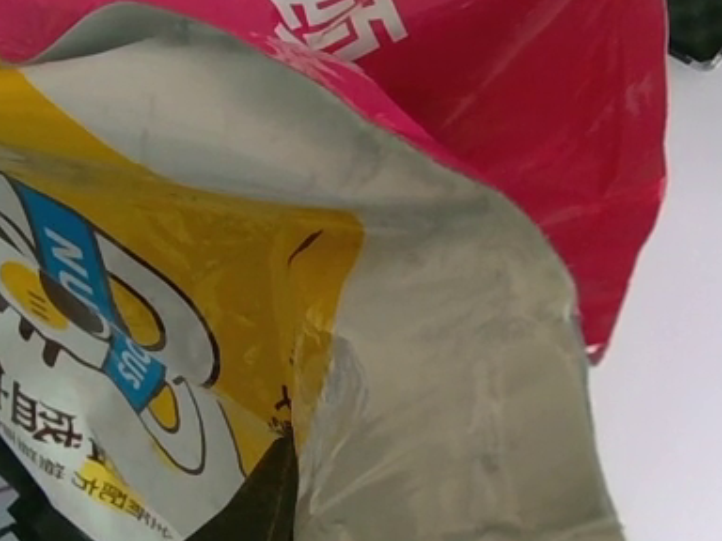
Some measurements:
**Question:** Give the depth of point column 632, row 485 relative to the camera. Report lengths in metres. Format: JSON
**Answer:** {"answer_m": 0.705}

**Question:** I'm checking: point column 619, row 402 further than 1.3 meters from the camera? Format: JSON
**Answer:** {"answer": false}

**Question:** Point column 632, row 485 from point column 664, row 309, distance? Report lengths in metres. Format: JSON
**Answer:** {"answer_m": 0.159}

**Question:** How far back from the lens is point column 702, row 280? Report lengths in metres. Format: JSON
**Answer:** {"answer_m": 0.683}

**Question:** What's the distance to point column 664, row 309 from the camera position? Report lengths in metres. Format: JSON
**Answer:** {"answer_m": 0.692}

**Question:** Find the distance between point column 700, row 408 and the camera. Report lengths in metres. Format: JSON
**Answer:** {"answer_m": 0.687}

